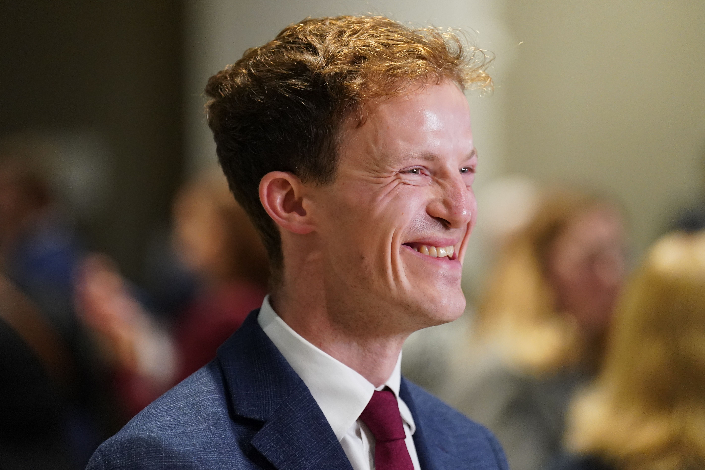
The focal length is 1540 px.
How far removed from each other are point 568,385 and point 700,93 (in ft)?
26.8

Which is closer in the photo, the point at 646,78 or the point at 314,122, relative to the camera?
the point at 314,122

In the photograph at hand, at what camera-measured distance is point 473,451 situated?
328 cm

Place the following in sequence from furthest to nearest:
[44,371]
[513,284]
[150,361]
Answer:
[150,361] → [513,284] → [44,371]

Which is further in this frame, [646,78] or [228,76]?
[646,78]

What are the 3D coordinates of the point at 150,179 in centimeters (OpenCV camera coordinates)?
(-193, -53, 1469)

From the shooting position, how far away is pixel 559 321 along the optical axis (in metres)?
6.85

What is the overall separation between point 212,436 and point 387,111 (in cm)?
66

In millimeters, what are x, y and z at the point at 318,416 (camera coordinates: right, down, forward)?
(-59, 317, 2694)

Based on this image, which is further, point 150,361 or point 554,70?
point 554,70

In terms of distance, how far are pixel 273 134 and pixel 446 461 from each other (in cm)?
75

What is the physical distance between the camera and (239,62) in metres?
3.06

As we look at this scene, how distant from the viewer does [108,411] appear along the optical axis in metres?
7.77

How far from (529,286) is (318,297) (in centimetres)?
424

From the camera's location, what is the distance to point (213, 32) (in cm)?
1377

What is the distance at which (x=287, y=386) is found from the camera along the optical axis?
2.74m

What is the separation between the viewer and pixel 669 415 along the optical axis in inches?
188

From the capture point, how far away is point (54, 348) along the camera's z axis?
21.1 feet

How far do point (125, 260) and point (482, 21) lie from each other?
416cm

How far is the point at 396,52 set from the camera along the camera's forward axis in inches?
111

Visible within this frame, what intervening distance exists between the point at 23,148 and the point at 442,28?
672 cm

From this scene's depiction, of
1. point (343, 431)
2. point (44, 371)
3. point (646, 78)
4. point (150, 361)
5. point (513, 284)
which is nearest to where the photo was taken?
point (343, 431)

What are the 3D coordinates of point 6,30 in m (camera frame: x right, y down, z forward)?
(-3.16, -1.87, 14.05)
